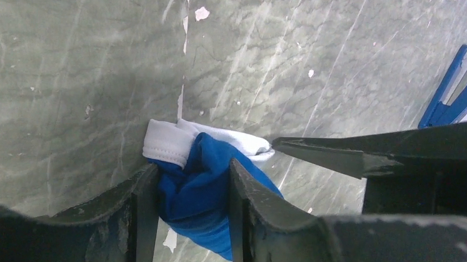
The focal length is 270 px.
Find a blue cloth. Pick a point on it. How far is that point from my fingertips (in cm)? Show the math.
Where the fingertips would meet: at (193, 161), depth ≈ 14.9 cm
Blue cloth: at (193, 185), depth ≈ 13.2 cm
Ahead = object depth - fingertip depth = 13.2 - 14.9 = -1.7 cm
Right of the fingertips ≈ 0.0 cm
Down from the fingertips ≈ 1.0 cm
Straight-line distance = sqrt(ahead^2 + right^2 + down^2) = sqrt((-1.7)^2 + 0.0^2 + 1.0^2) = 2.0 cm
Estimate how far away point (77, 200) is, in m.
0.131
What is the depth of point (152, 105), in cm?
13.8
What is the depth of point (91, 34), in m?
0.111
